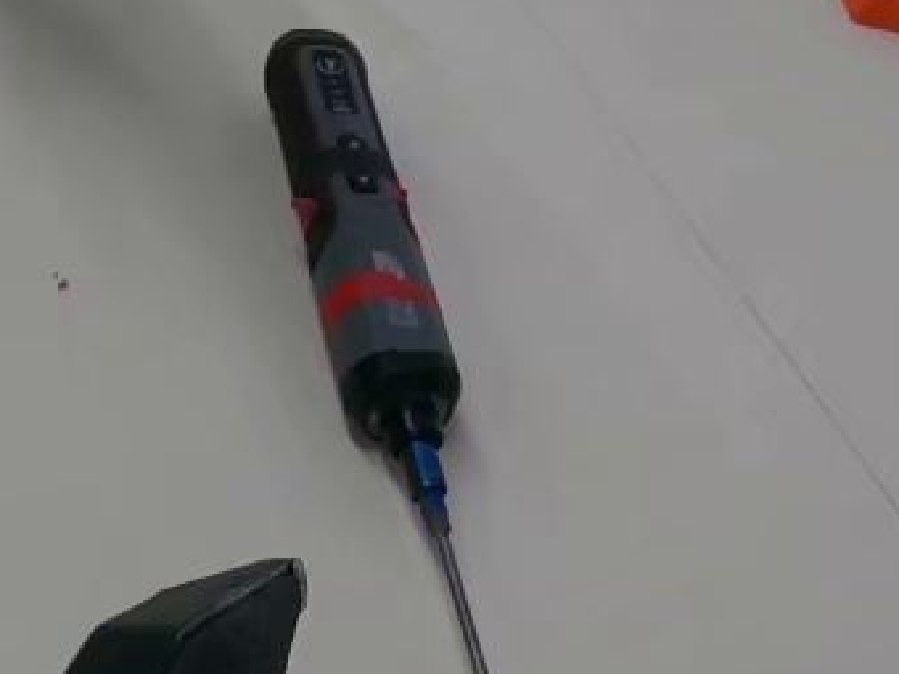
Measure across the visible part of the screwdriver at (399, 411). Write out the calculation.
True span ≈ 3.0 cm
Edges: (350, 424), (458, 397)
Span in pixels = √((458 − 350)² + (424 − 397)²) = 111 px
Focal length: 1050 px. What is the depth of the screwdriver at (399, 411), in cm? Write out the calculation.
Distance = focal length × true span ÷ span in pixels = 1050 × 3.0 ÷ 111 = 28.4 cm
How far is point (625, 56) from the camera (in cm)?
45.9
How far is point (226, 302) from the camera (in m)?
0.31
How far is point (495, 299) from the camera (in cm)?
34.7
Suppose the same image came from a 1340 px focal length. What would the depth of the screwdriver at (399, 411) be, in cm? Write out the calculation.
Distance = focal length × true span ÷ span in pixels = 1340 × 3.0 ÷ 111 = 36.2 cm
